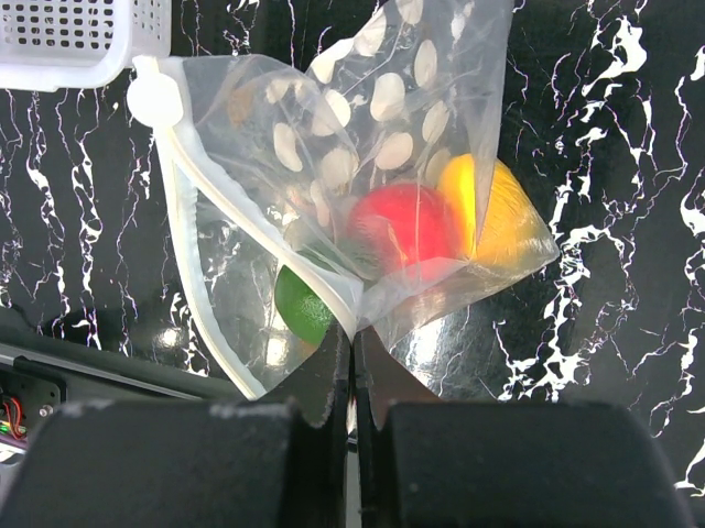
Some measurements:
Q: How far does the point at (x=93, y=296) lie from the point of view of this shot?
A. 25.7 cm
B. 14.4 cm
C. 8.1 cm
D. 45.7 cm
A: D.
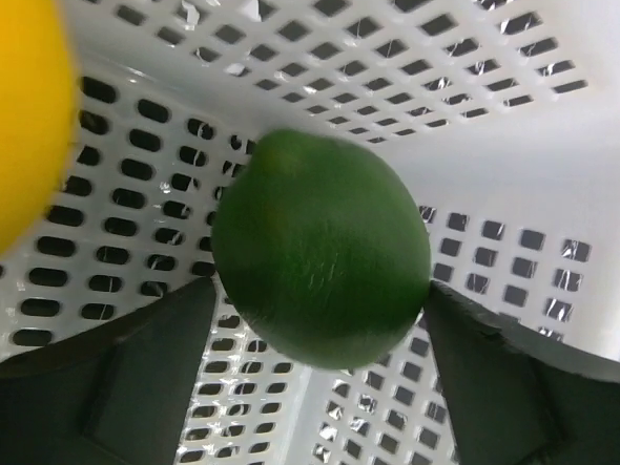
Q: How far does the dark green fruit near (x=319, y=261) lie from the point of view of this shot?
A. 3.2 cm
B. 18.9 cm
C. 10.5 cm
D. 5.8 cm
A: C.
